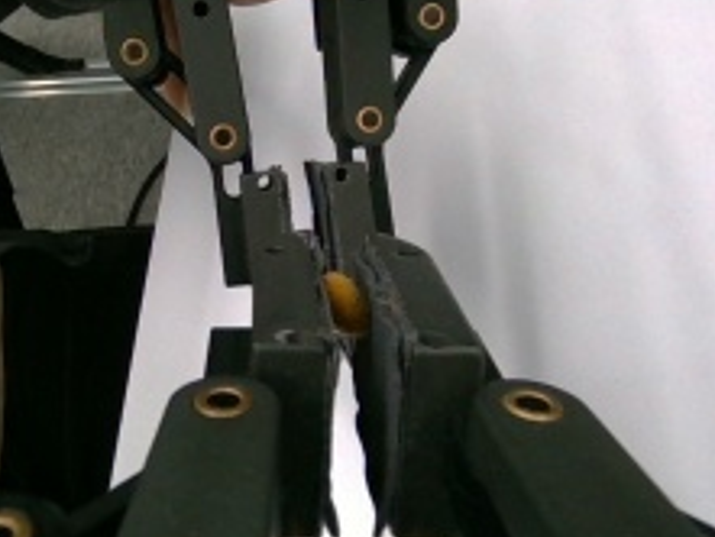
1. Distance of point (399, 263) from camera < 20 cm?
Yes
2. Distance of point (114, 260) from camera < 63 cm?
Yes
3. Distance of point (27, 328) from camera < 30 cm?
No
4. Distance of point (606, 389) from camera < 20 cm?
No
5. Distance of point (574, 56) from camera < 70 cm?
Yes
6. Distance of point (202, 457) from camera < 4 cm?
No
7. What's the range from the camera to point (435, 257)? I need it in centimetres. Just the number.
28.9
